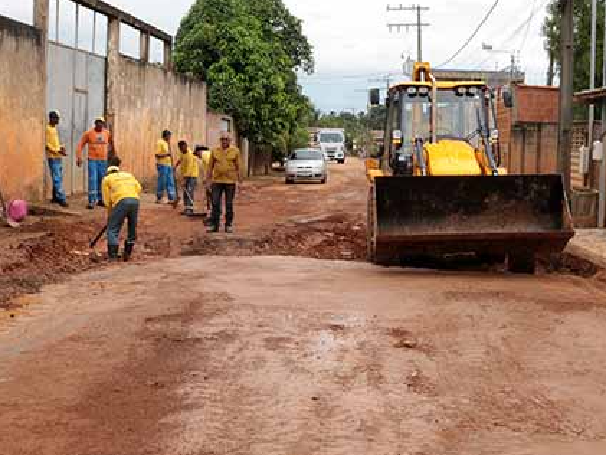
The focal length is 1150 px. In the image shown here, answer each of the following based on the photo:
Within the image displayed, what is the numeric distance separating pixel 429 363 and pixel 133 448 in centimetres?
308

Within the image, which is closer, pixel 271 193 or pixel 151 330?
pixel 151 330

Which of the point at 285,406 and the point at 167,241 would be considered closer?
the point at 285,406

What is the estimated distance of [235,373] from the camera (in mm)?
8373

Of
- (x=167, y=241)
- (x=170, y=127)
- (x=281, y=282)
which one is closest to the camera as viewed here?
(x=281, y=282)

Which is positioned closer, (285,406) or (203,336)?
(285,406)

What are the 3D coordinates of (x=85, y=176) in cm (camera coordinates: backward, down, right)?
(-2683, -117, -502)

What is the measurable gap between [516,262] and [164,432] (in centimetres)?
905

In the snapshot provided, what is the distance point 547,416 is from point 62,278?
8200 mm

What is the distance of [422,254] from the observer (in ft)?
48.3

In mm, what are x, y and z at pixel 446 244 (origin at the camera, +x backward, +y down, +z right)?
(-14250, 206, 1793)

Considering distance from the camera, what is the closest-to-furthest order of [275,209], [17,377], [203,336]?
[17,377] < [203,336] < [275,209]

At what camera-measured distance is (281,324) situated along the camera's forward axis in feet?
34.1

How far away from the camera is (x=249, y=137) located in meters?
46.8

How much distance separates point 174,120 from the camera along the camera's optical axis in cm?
3541

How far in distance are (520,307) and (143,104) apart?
71.6 ft

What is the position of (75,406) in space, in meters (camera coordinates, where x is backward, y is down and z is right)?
(-7.42, 1.15, -1.46)

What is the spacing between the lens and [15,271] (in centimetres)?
1483

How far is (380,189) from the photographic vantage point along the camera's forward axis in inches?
571

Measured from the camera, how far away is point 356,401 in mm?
7622

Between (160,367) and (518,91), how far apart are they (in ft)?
109

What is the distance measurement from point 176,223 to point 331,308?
35.9 ft

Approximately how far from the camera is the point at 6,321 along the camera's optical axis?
429 inches
